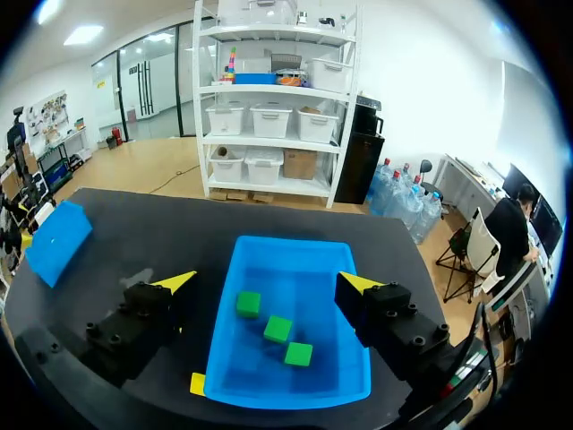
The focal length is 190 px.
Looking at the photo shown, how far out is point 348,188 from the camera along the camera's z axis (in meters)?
1.649

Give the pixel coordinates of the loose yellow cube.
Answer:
(198, 382)

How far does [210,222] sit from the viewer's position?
1.298 ft

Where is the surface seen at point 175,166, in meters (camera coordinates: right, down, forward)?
(-1.261, -0.546, 2.138)

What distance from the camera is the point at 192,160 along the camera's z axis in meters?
2.264

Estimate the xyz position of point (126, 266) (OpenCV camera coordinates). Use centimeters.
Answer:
(-29.3, 11.4, 27.7)

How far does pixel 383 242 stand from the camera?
0.373 m

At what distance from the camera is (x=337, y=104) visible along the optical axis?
1.483 meters

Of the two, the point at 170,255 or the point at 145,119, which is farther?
the point at 145,119

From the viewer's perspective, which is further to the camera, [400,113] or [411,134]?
[411,134]

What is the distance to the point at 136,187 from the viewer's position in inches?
68.68

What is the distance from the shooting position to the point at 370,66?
1.160m

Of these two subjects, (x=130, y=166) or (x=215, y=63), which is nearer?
(x=215, y=63)

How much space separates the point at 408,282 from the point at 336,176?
1304 mm

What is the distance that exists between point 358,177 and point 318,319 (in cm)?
156.2

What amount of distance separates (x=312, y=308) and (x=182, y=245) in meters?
0.268

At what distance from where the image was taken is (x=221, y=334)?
0.166 meters

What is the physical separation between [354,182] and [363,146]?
353mm
